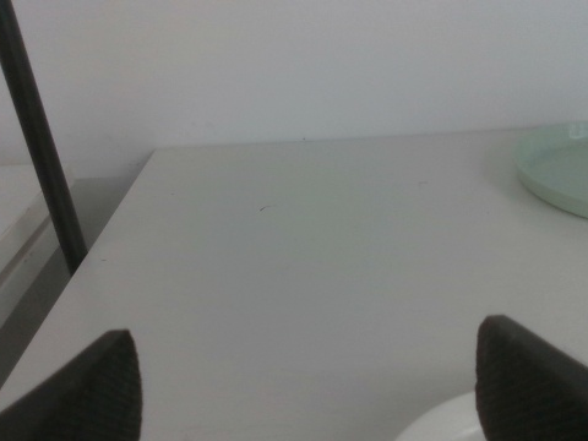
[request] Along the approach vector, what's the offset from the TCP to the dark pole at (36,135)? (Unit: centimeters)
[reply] Roughly 29.2 centimeters
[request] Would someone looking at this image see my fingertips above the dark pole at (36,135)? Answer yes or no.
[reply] No
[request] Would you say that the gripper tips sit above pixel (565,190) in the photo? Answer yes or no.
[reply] No
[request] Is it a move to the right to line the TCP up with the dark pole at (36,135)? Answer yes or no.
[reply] No
